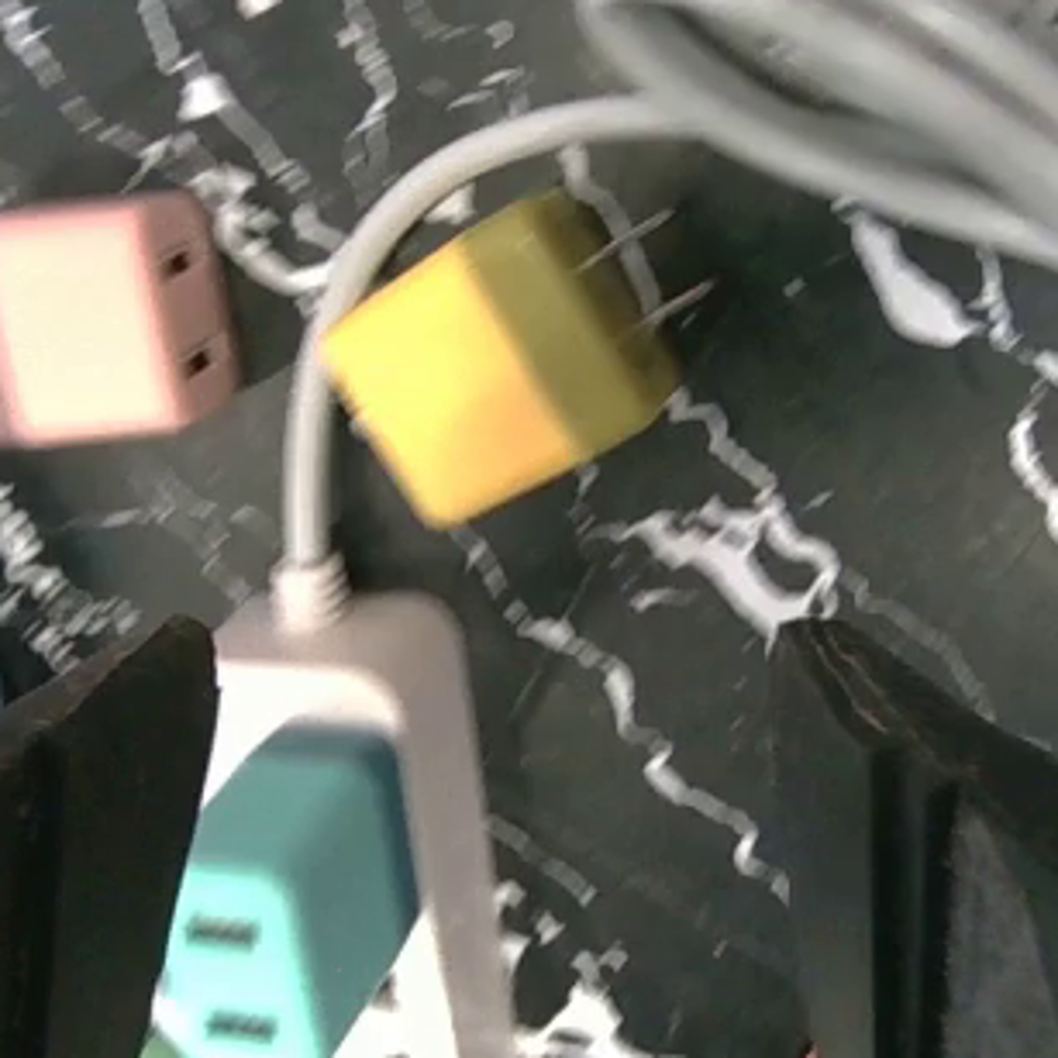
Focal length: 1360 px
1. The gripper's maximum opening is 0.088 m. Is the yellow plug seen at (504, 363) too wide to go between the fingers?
no
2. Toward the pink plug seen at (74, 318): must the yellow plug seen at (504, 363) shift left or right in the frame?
left
